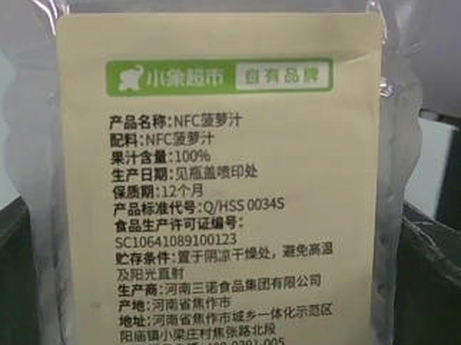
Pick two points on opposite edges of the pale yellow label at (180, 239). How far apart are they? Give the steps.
True span ≈ 5.2 cm
Opposite edges: (69, 239), (372, 239)
Span in the image = 372 − 69 = 303 px
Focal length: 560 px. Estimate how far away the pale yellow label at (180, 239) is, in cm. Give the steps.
Distance = focal length × true span ÷ span in the image = 560 × 5.2 ÷ 303 = 9.6 cm
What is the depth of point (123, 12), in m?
0.09
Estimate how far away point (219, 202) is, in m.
0.09
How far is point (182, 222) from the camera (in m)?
0.09
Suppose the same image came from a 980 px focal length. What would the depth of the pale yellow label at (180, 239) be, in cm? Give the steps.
Distance = focal length × true span ÷ span in the image = 980 × 5.2 ÷ 303 = 16.8 cm
